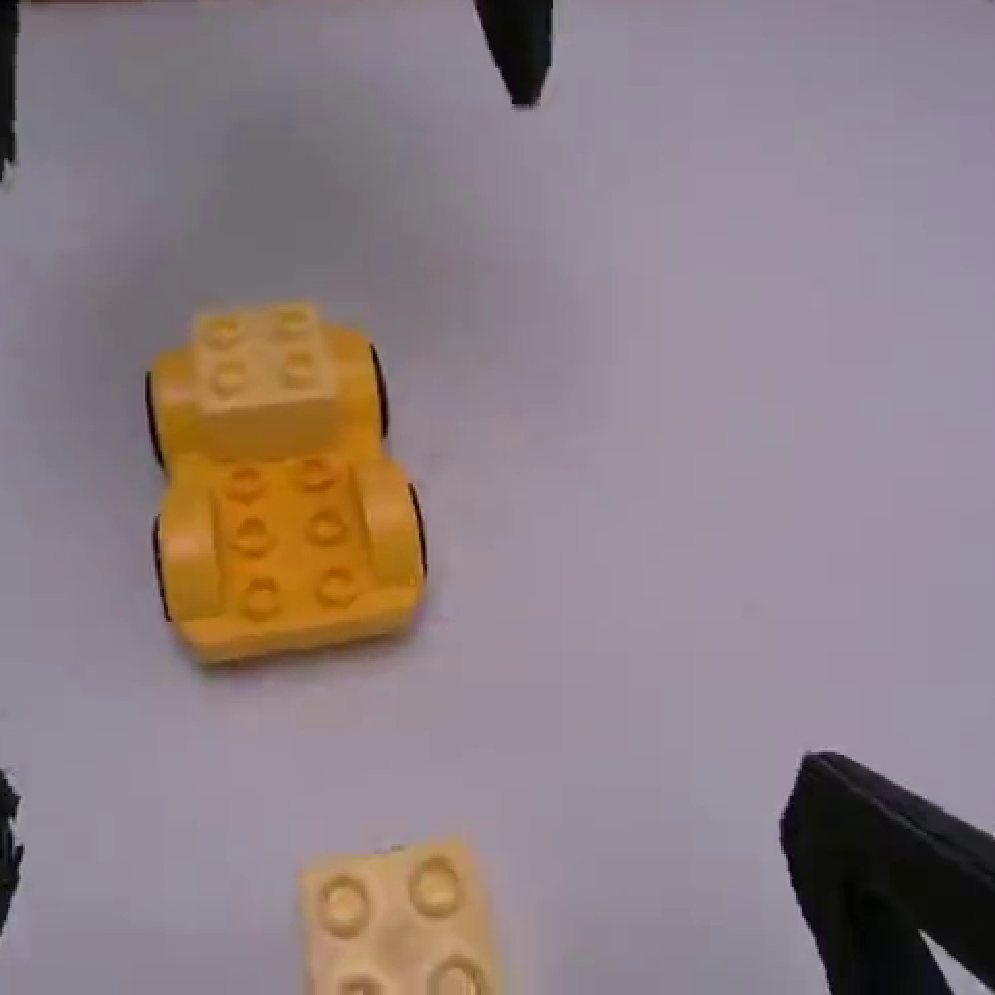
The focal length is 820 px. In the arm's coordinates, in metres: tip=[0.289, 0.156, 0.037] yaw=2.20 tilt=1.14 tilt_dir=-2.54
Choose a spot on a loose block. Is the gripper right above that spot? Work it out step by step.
Loose block: pixel (401, 921)
Spot straight below the gripper: (390, 916)
Error right in the picture ~ 0.001 m
Error up in the picture ~ -0.001 m
Picture right, in the arm's axes = (cos(yaw), sin(yaw)) = (cos(2.20), sin(2.20)) = (-0.589, 0.808)
Picture up, in the arm's axes = (-sin(yaw), cos(yaw)) = (-0.808, -0.589)
Move = error right * picture right + error up * picture up = 0.001 * (-0.589, 0.808) + (-0.001) * (-0.808, -0.589) = (0.000, 0.001) m
Target = tip + move = (0.289, 0.156) + (0.000, 0.001) = (0.289, 0.157) m
Distance to move = sqrt(0.000**2 + 0.001**2) = 0.001 m
Lined up (within 0.02 m)? 0.001 < 0.02, so yes
